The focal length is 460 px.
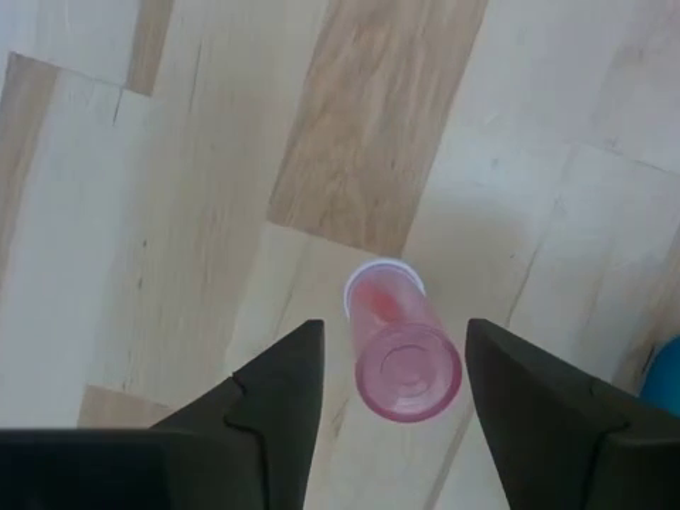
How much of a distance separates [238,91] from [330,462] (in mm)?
130

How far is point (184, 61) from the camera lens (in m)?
0.14

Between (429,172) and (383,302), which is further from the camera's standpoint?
(429,172)

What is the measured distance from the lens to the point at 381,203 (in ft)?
0.49

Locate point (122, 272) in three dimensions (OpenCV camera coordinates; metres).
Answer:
(-0.071, 0.006, 0.152)

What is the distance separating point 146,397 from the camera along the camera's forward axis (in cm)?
16.0

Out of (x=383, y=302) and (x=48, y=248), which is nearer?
(x=383, y=302)

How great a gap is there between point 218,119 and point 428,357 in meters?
0.10

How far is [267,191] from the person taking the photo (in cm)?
14.8

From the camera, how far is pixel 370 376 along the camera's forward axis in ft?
0.30

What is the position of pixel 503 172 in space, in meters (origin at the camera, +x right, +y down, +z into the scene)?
(0.053, -0.027, 0.147)

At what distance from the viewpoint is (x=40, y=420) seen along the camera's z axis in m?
0.16

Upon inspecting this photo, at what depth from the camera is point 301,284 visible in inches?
6.05

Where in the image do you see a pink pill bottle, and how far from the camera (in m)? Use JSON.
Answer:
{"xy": [403, 360], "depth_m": 0.092}

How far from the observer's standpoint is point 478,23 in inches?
5.47

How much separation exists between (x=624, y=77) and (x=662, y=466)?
13.4 centimetres

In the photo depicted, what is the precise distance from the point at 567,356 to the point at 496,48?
0.10 m
